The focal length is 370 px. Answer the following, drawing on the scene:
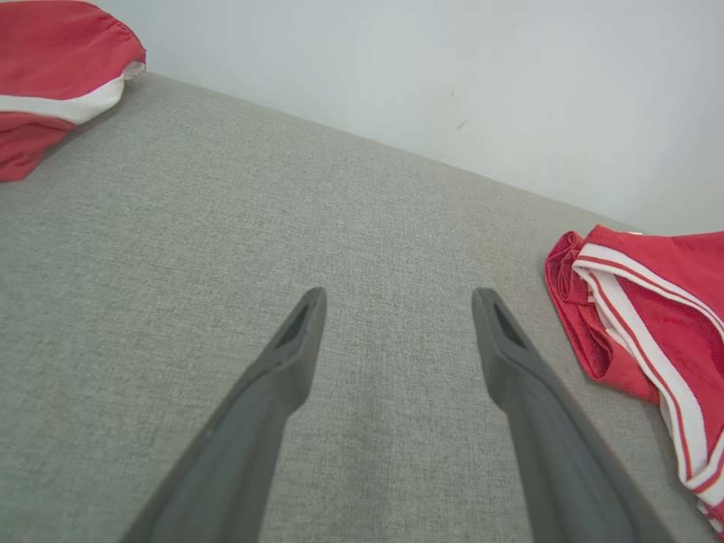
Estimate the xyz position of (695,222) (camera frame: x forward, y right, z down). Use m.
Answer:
(0.630, 0.627, -0.092)

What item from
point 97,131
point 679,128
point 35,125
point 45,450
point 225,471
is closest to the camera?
point 225,471

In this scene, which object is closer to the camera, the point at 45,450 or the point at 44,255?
the point at 45,450

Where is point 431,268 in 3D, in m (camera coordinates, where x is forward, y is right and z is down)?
(0.234, 0.044, -0.002)

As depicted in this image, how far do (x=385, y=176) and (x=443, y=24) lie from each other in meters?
0.28

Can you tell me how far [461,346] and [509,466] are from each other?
0.06 metres

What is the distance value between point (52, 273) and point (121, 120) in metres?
0.15

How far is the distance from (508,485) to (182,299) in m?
0.17

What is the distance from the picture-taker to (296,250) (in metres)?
0.21

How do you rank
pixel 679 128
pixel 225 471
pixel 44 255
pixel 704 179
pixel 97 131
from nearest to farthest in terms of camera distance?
pixel 225 471
pixel 44 255
pixel 97 131
pixel 679 128
pixel 704 179

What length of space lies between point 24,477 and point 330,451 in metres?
0.10

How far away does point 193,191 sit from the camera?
226mm

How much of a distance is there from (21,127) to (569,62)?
1.877 feet

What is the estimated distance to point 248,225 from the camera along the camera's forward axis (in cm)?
21.8

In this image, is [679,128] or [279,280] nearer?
[279,280]

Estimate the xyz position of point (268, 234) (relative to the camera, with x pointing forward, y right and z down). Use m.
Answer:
(0.216, -0.054, -0.021)

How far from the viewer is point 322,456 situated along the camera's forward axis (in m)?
0.15

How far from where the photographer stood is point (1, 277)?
0.16 metres

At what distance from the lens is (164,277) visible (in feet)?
0.59

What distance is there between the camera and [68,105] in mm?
230

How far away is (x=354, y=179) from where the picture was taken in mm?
289

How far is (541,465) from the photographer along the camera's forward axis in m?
0.06

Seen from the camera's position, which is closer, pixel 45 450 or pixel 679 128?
pixel 45 450
